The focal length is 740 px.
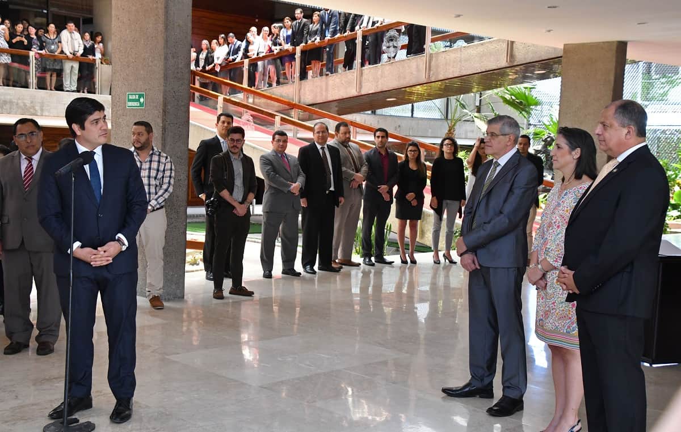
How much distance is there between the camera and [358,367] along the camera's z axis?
5211 millimetres

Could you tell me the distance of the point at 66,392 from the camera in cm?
365

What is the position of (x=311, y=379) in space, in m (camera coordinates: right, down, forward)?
(-0.19, 1.08, 4.89)

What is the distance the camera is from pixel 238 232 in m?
7.56

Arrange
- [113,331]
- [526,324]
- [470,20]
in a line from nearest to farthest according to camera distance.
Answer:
[113,331] → [526,324] → [470,20]

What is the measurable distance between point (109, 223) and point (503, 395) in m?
2.48

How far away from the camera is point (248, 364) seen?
5.18 meters

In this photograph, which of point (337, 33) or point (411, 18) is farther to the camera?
point (337, 33)

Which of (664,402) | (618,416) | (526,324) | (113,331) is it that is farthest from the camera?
(526,324)

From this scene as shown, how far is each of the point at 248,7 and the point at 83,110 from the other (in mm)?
22752

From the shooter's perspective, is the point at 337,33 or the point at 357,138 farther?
the point at 337,33

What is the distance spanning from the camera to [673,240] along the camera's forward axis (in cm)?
623

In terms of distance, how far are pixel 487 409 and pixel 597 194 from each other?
1.71 m

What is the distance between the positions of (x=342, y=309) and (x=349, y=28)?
1028 centimetres

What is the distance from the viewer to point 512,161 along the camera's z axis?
4.36m

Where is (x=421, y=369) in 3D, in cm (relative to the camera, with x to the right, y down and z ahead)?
(58, 109, 523)

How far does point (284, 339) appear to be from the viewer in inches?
233

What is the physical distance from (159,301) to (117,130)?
1.85m

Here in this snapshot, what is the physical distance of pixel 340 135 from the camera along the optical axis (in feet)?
31.8

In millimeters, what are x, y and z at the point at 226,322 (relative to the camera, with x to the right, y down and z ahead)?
(-994, 930, 6449)

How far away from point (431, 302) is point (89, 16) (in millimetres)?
20413

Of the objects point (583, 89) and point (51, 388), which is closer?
point (51, 388)

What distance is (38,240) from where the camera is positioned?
211 inches
